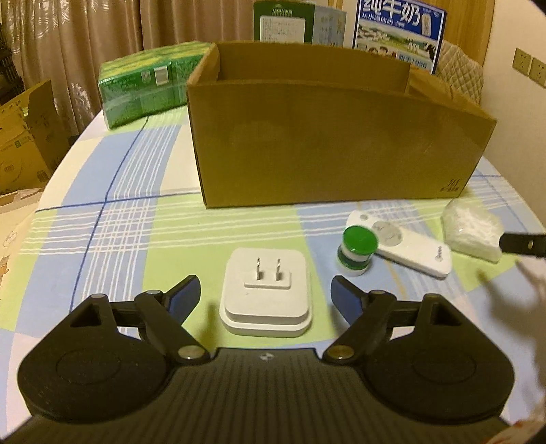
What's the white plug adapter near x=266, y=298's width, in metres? about 0.058 m
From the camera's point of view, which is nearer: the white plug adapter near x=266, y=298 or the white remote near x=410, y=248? the white plug adapter
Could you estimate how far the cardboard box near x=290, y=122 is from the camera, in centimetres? about 19.0 cm
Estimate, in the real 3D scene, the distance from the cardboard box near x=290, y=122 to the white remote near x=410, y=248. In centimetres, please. about 15.4 cm
